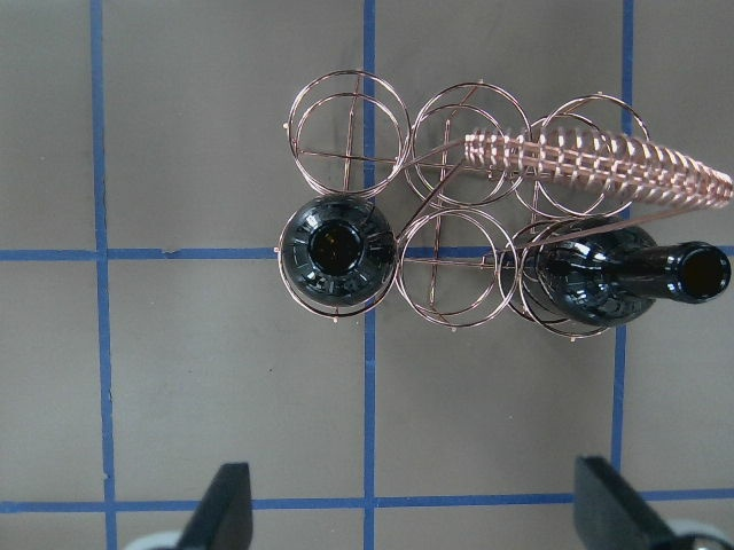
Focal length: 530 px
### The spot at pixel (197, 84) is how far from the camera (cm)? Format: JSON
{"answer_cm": 47.0}

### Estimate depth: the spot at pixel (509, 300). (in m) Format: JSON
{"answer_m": 0.459}

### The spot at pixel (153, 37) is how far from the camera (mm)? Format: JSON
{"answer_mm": 466}

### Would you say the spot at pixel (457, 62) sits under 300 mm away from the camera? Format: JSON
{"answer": false}

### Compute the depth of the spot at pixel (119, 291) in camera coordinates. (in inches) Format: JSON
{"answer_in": 18.9}

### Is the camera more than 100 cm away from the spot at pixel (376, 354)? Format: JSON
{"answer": false}

